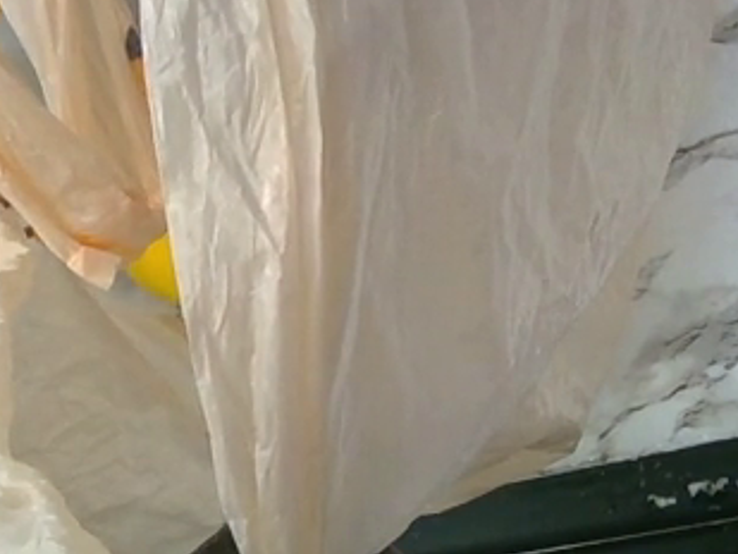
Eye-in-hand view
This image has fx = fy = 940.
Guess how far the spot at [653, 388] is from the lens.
I'd estimate 12.8 inches.

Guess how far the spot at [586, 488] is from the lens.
I'd estimate 13.5 inches.

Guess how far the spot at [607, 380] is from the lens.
I'd estimate 13.0 inches.

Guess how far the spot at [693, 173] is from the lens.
I'd estimate 12.5 inches.

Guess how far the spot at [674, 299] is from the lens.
I'd estimate 12.6 inches.

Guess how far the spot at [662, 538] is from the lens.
I'd estimate 13.0 inches.

